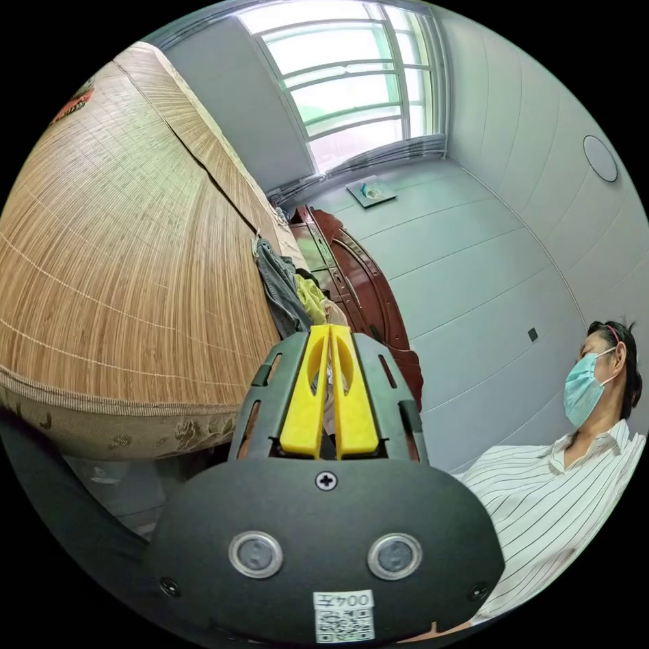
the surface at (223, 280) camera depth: 466 mm
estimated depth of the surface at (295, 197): 2548 mm
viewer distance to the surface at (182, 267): 317 mm
